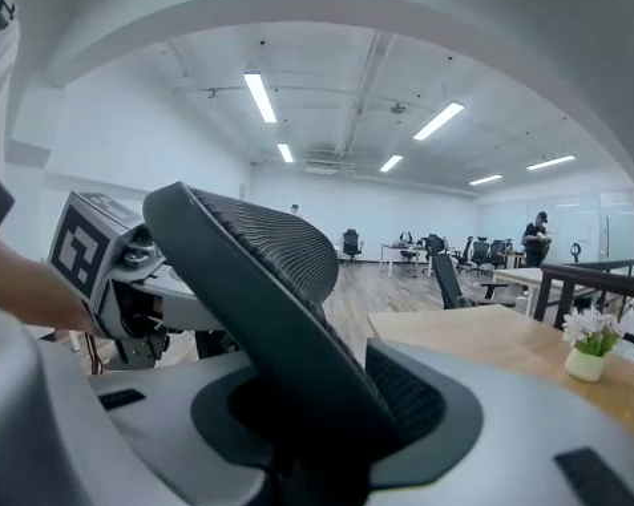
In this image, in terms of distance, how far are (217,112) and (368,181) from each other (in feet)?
12.849

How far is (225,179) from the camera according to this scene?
4308mm

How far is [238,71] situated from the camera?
2.050m

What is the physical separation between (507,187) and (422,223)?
272.8cm

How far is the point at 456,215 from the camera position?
4.871 m

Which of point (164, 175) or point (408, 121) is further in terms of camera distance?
point (408, 121)

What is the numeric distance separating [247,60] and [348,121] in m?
2.181

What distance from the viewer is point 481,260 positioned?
434.5cm

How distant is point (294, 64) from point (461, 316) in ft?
10.564

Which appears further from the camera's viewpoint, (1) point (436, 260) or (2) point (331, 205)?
(2) point (331, 205)

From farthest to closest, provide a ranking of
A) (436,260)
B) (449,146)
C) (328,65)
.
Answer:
1. (449,146)
2. (328,65)
3. (436,260)

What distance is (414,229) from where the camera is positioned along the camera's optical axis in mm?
5133

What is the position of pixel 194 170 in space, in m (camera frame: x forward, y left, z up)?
(3.212, 2.242, 1.427)

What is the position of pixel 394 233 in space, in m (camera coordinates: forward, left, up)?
(5.230, -2.125, 0.537)

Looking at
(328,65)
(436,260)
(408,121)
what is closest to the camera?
(436,260)

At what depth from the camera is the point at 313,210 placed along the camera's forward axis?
17.842 feet

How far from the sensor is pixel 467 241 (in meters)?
4.905

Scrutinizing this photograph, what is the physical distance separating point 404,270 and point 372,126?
3726mm

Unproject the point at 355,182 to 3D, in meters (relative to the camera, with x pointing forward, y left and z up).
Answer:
(5.144, -1.026, 1.919)

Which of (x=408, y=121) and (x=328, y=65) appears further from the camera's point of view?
(x=408, y=121)

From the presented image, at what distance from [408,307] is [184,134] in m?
4.401

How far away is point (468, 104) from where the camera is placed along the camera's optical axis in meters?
2.280

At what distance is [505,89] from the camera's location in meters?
1.621
